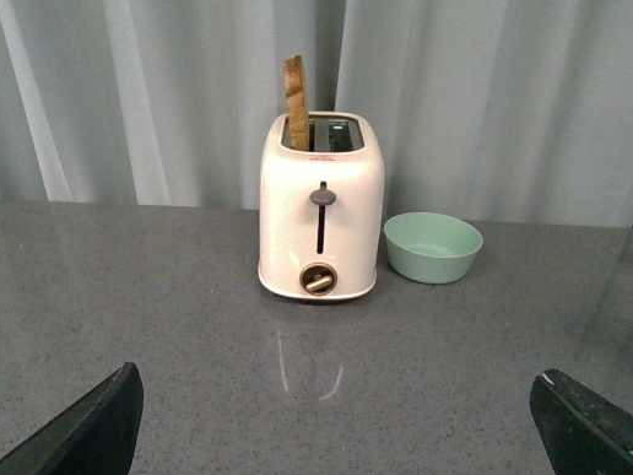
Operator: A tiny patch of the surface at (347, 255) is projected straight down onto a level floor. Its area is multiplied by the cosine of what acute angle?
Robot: Around 89 degrees
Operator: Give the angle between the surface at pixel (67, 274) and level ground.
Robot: Around 0 degrees
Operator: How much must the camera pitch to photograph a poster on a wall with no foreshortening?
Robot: Around 26 degrees
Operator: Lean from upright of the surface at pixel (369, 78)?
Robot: Around 7 degrees
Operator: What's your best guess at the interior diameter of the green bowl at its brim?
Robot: Around 0.130 m
